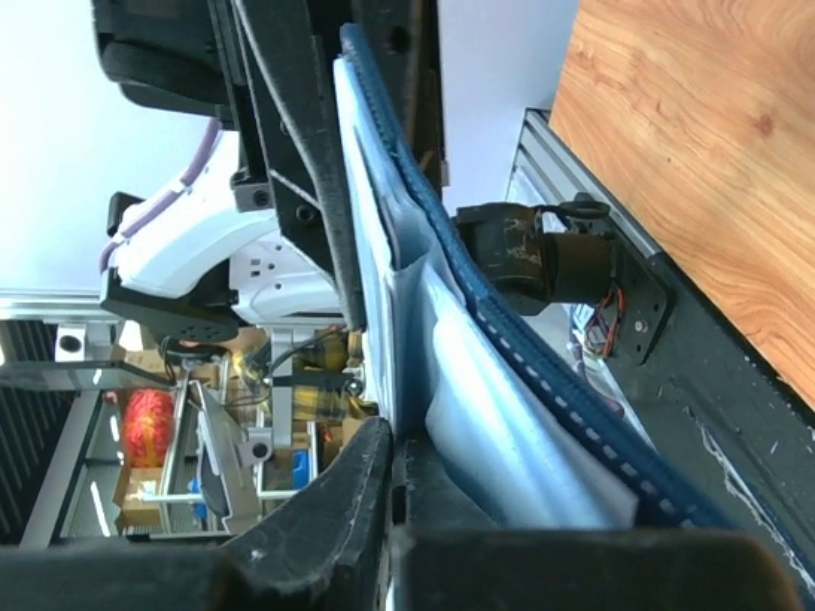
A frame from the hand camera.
Q: Is the gripper located right or left of the stitched navy cover at 556,388 in the camera view?
A: left
Q: Do the gripper's fingertips sit within 2.8 inches of the pale pockets at 483,404, measured in a straight line? Write 1 for yes and 0 for no.
A: 1
